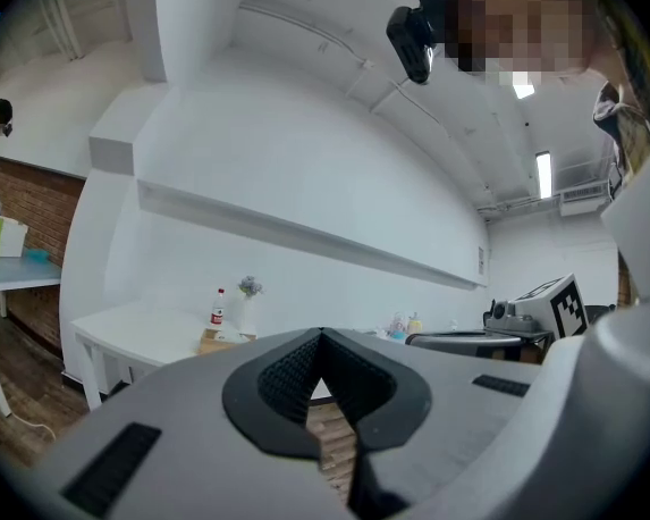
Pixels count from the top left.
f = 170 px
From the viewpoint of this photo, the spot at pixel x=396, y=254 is 1.51 m away.
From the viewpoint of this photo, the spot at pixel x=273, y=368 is 0.07 m away.
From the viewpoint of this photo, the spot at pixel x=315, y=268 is 1.31 m away.
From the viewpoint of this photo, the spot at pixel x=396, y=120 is 1.72 m away.
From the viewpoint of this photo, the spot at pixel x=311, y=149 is 1.17 m away.
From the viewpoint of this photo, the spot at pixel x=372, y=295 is 1.55 m away.
